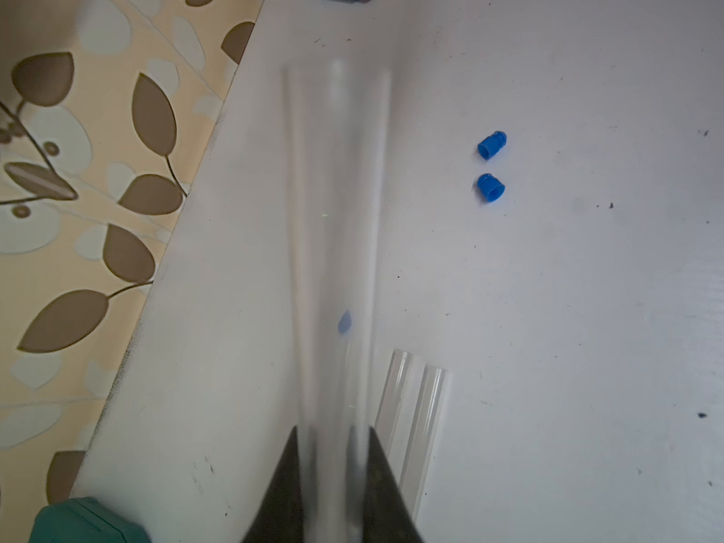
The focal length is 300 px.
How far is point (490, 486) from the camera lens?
0.705 ft

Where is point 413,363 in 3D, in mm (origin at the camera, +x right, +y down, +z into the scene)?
(42, 72, 260)

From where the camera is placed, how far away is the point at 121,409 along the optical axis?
418mm

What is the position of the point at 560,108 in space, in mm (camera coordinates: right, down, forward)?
(164, -127, 270)

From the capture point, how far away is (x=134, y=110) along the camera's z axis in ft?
1.469

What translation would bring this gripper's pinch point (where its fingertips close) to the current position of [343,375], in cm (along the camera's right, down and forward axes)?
(-1.0, 4.1, 18.9)

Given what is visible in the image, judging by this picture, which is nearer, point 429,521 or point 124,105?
point 429,521

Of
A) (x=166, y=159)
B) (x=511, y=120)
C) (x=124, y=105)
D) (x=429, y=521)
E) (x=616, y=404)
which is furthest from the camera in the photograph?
(x=166, y=159)

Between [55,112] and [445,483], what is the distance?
603 mm

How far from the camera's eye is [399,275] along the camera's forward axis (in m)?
0.289

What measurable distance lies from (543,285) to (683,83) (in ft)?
0.540

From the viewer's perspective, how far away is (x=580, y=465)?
200mm

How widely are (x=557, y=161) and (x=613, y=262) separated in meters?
0.086

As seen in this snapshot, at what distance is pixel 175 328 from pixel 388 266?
1.081 feet

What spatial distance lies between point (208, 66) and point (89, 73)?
0.195m

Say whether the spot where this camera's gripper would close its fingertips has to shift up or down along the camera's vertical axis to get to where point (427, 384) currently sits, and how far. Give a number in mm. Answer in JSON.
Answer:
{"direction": "down", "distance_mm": 35}

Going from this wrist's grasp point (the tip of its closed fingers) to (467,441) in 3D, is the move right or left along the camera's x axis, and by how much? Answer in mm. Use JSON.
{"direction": "right", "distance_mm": 84}

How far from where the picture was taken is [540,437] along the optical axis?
212 millimetres

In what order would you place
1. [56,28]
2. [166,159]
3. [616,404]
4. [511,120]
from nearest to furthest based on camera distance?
[616,404] → [511,120] → [56,28] → [166,159]

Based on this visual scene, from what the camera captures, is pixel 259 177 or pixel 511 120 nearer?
pixel 511 120

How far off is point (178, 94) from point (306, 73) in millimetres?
241

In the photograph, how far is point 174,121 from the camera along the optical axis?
0.500m

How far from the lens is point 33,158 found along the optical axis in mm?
359

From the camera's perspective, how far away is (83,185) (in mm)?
407

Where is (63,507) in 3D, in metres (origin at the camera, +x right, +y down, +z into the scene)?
(-0.369, 0.273, 0.340)

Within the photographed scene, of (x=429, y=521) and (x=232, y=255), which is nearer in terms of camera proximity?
(x=429, y=521)

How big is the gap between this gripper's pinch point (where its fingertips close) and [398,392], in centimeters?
17.4
